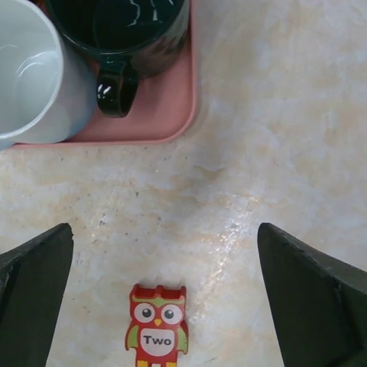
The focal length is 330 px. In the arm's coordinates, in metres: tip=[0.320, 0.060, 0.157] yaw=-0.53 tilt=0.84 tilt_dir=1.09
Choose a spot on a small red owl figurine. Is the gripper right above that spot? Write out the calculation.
Small red owl figurine: pixel (158, 328)
Where the gripper would land: (175, 204)
Error right in the image ≈ -0.014 m
Error up in the image ≈ -0.107 m
Image right, in the arm's axes = (cos(yaw), sin(yaw)) = (cos(-0.53), sin(-0.53)) = (0.863, -0.506)
Image up, in the arm's axes = (-sin(yaw), cos(yaw)) = (0.506, 0.863)
Move = error right * image right + error up * image up = -0.014 * (0.863, -0.506) + (-0.107) * (0.506, 0.863) = (-0.066, -0.085) m
Target = tip + move = (0.320, 0.060) + (-0.066, -0.085) = (0.254, -0.025) m
Distance to move = sqrt((-0.066)^2 + (-0.085)^2) = 0.108 m
Lined up (within 0.02 m)? 0.108 >= 0.02, so no
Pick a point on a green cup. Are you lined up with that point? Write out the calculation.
Green cup: pixel (125, 30)
Where the gripper would land: (175, 204)
Error right in the image ≈ -0.043 m
Error up in the image ≈ 0.145 m
Image right, in the arm's axes = (cos(yaw), sin(yaw)) = (cos(-0.53), sin(-0.53)) = (0.863, -0.506)
Image up, in the arm's axes = (-sin(yaw), cos(yaw)) = (0.506, 0.863)
Move = error right * image right + error up * image up = -0.043 * (0.863, -0.506) + 0.145 * (0.506, 0.863) = (0.036, 0.147) m
Target = tip + move = (0.320, 0.060) + (0.036, 0.147) = (0.356, 0.207) m
Distance to move = sqrt(0.036^2 + 0.147^2) = 0.151 m
Lined up (within 0.02 m)? 0.151 >= 0.02, so no
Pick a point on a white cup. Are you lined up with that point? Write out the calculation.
White cup: pixel (1, 80)
Where the gripper would land: (175, 204)
Error right in the image ≈ -0.131 m
Error up in the image ≈ 0.096 m
Image right, in the arm's axes = (cos(yaw), sin(yaw)) = (cos(-0.53), sin(-0.53)) = (0.863, -0.506)
Image up, in the arm's axes = (-sin(yaw), cos(yaw)) = (0.506, 0.863)
Move = error right * image right + error up * image up = -0.131 * (0.863, -0.506) + 0.096 * (0.506, 0.863) = (-0.064, 0.149) m
Target = tip + move = (0.320, 0.060) + (-0.064, 0.149) = (0.256, 0.209) m
Distance to move = sqrt((-0.064)^2 + 0.149^2) = 0.162 m
Lined up (within 0.02 m)? 0.162 >= 0.02, so no
